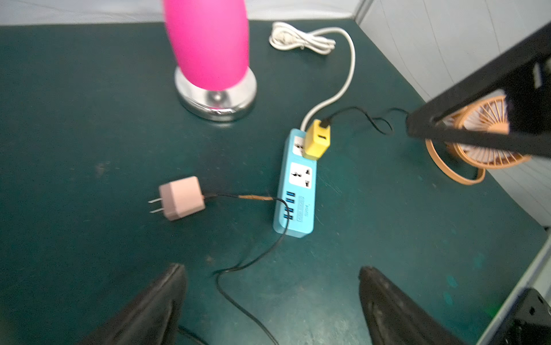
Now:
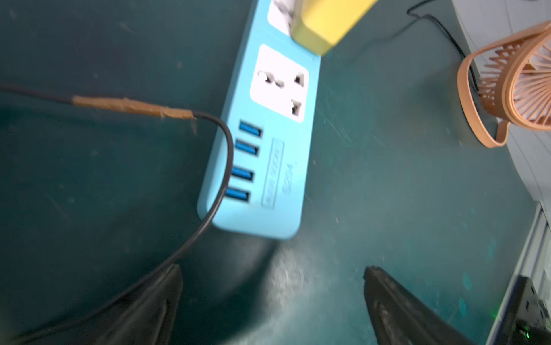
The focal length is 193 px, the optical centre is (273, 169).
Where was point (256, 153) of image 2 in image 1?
[293, 202]
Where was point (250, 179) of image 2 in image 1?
[292, 211]
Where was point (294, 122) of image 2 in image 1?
[307, 189]
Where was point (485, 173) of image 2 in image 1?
[465, 204]
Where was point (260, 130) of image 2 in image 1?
[294, 193]
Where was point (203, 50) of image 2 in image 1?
[270, 165]
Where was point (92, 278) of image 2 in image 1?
[244, 248]
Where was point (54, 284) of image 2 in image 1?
[235, 249]
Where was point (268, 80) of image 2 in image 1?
[295, 174]
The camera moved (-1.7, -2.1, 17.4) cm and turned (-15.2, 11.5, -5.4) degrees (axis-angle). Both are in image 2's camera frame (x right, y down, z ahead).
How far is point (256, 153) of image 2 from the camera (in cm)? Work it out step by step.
Match in image 1: (293, 202)
Lens distortion: small
Without the rotation = (293, 202) rotated by (15.2, -11.5, 5.4) degrees = (253, 150)
Shift in x = 253 - 256 = -3 px, too small to triangulate
Depth by eye ≈ 9.7 cm
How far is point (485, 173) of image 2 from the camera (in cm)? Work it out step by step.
Match in image 1: (465, 204)
Lens distortion: small
Without the rotation = (465, 204) rotated by (15.2, -11.5, 5.4) degrees = (396, 164)
Shift in x = 396 - 485 = -89 px
Pixels from centre = 396 - 273 = 123 px
Depth = (focal length * move right - pixels from centre * move ahead) / shift = (193 * (-1.7) - 123 * 17.4) / (-89) = (-328.1 - 2140.2) / (-89) = -2468.3 / (-89) = 27.7 cm
